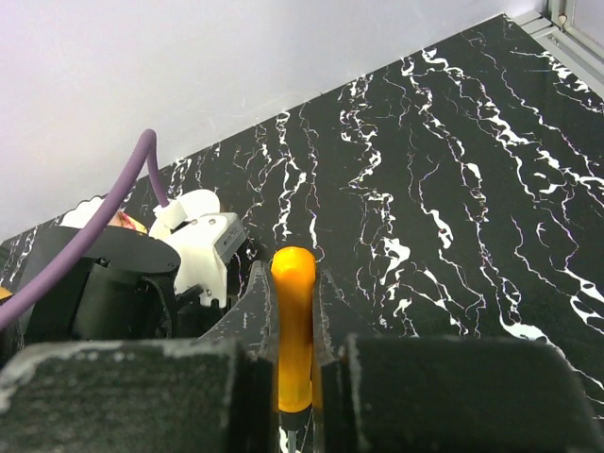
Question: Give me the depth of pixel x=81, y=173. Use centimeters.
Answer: 71.8

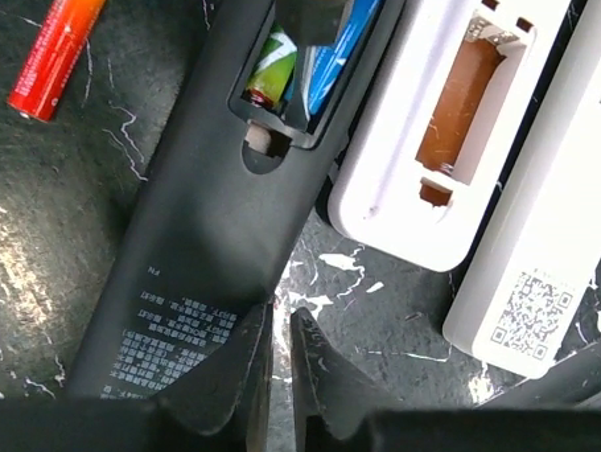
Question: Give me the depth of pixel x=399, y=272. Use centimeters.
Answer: 17.8

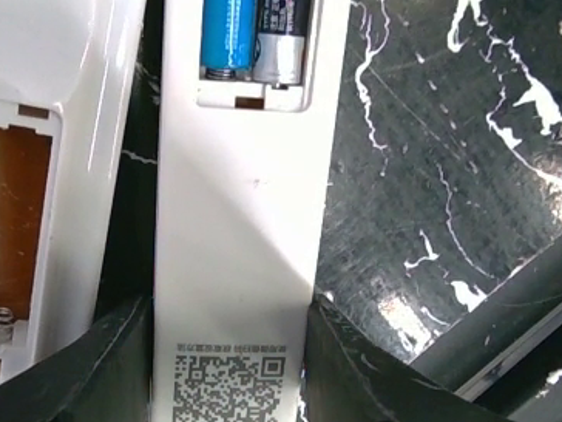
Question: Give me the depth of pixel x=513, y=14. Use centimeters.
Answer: 15.7

